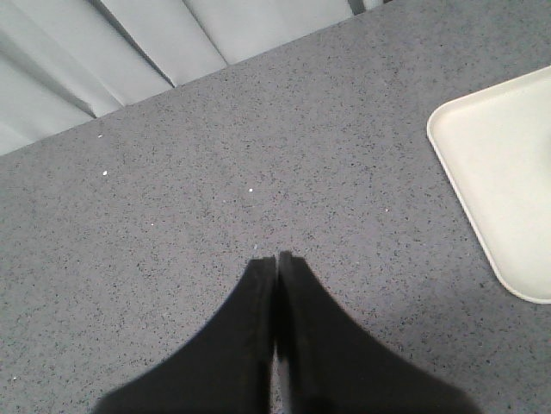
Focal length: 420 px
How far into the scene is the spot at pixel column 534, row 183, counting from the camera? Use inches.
15.2 in
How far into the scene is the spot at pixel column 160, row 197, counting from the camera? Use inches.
21.1 in
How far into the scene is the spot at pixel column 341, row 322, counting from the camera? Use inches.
3.3 in
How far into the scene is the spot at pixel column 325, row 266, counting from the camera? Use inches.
16.4 in
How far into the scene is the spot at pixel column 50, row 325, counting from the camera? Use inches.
19.5 in
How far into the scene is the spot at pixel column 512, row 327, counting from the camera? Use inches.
13.3 in
